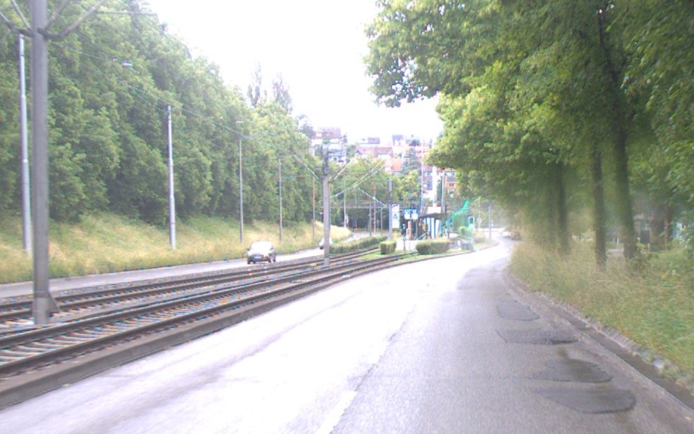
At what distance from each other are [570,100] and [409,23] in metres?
3.67

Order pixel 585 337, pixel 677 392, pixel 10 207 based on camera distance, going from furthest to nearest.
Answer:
1. pixel 10 207
2. pixel 585 337
3. pixel 677 392

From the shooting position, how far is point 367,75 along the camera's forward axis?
2499 centimetres

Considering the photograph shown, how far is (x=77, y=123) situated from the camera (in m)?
71.7

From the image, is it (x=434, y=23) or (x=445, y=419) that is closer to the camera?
(x=445, y=419)

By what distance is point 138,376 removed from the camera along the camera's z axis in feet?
47.6

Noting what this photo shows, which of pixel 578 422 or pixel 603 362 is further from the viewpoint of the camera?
pixel 603 362

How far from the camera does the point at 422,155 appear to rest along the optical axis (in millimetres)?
41357

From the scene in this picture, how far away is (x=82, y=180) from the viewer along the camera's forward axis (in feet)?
226

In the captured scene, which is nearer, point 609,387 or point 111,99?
point 609,387

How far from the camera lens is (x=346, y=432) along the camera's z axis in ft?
32.7

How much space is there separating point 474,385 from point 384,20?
498 inches

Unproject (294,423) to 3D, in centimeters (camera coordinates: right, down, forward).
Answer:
(-44, 168, 1050)

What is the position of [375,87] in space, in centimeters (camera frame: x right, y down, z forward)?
(59, -248, 2466)

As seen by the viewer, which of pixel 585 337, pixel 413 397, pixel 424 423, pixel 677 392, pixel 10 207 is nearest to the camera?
pixel 424 423

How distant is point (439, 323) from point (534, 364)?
8.11 m

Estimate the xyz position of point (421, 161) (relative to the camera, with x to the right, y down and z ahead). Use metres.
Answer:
(2.54, -1.81, 41.87)

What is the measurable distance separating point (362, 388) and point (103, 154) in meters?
62.9

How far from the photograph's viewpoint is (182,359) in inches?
655

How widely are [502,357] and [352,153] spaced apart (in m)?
57.4

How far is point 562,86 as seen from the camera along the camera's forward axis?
2279 centimetres

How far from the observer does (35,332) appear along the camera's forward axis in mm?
22248

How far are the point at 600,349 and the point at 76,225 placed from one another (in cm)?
6050
